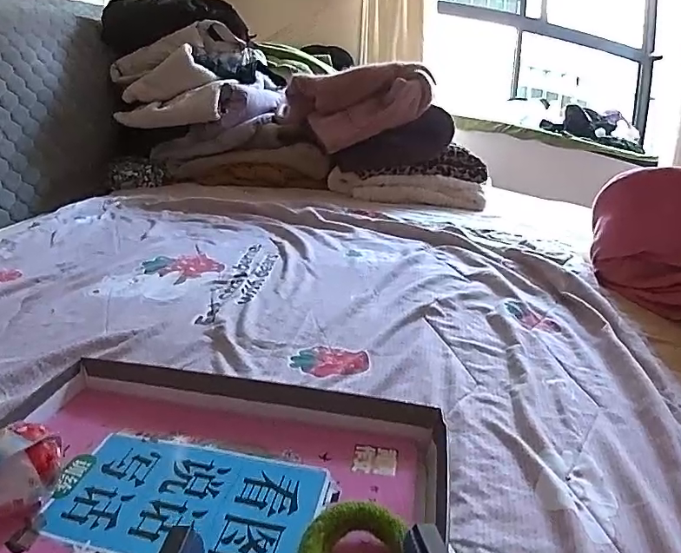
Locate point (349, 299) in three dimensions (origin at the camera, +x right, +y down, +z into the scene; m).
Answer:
(0.011, 0.027, 0.627)

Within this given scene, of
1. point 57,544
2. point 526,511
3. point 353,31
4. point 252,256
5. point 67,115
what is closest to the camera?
point 57,544

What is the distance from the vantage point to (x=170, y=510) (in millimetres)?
284

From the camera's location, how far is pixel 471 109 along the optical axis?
3.068 m

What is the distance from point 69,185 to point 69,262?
0.622m

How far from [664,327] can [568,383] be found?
312mm

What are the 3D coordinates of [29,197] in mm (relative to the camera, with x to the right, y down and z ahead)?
(-694, -216, 1065)

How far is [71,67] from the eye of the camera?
1.217 m

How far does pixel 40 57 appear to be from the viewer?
1.094m

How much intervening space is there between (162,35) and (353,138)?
653 millimetres

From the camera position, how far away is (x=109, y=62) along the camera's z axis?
1.375 m

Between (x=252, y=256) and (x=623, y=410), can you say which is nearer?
(x=623, y=410)

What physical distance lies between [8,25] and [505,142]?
8.025 feet

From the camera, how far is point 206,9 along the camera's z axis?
1.390m

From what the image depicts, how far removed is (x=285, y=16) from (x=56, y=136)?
1.871m

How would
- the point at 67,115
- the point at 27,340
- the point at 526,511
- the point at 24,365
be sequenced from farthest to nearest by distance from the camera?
the point at 67,115 > the point at 27,340 > the point at 24,365 > the point at 526,511

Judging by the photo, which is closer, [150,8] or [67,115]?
[67,115]

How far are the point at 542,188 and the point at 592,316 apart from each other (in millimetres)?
2409

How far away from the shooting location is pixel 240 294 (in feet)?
2.019

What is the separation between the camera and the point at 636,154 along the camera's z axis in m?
2.633

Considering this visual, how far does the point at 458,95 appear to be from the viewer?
10.570 ft

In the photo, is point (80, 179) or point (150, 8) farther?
point (150, 8)

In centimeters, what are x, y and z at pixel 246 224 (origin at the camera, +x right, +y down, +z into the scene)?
(-15.8, -9.2, 90.1)
